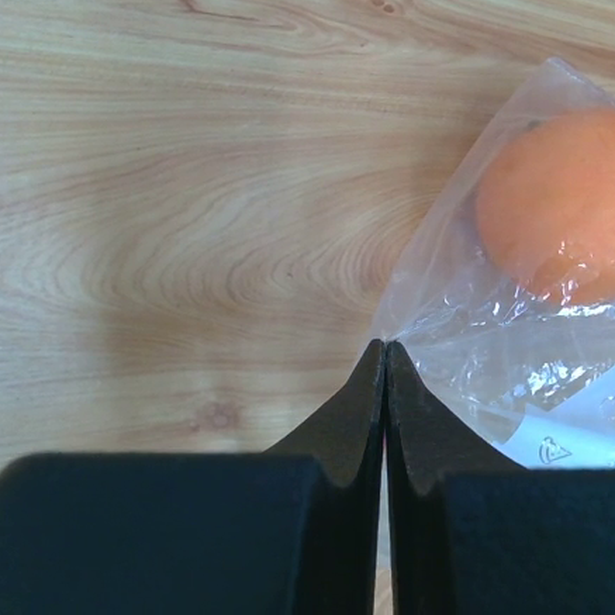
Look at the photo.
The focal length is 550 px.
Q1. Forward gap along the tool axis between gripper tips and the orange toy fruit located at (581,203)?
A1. Still 65mm.

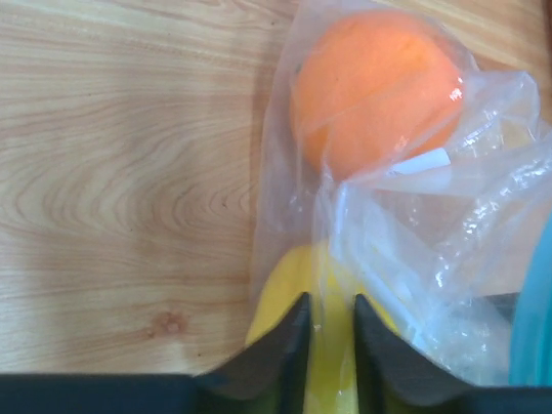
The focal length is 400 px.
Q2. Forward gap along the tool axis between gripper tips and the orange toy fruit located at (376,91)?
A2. Still 82mm.

